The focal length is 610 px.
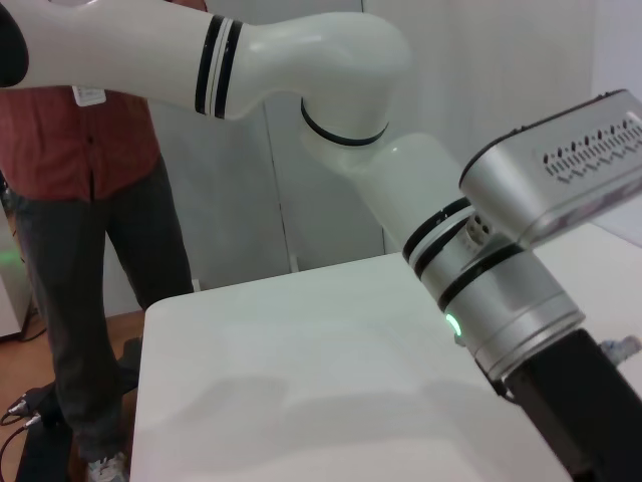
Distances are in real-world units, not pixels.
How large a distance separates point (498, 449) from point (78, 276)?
986 millimetres

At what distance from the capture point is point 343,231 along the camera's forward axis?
213.3 cm

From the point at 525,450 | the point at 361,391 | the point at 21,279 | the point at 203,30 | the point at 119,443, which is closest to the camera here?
the point at 203,30

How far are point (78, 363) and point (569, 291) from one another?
1047 mm

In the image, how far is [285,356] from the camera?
58.7 centimetres

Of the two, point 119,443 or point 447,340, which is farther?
point 119,443

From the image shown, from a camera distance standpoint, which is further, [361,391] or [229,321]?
[229,321]

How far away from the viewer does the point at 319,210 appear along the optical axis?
206.7 cm

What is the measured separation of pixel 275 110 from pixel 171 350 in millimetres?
1377

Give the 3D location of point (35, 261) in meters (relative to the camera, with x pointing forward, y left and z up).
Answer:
(1.179, 0.561, -0.036)

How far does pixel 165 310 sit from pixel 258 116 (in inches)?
50.01

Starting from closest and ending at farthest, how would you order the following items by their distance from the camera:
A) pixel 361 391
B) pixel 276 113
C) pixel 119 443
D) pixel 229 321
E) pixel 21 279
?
pixel 361 391 < pixel 229 321 < pixel 119 443 < pixel 276 113 < pixel 21 279

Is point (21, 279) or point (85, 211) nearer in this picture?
point (85, 211)

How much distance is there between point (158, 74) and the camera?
1.233 feet

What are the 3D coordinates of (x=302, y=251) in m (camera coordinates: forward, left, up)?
(2.116, 0.087, -0.030)

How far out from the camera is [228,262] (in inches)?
80.31

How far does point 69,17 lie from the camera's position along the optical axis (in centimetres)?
36.2

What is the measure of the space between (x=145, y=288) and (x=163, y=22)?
1102mm

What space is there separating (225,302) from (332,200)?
139.7cm

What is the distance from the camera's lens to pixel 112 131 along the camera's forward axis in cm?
112.8

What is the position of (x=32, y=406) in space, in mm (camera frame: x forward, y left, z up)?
(1625, 781, -432)

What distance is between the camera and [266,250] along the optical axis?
81.08 inches

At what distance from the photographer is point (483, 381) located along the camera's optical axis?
0.53m
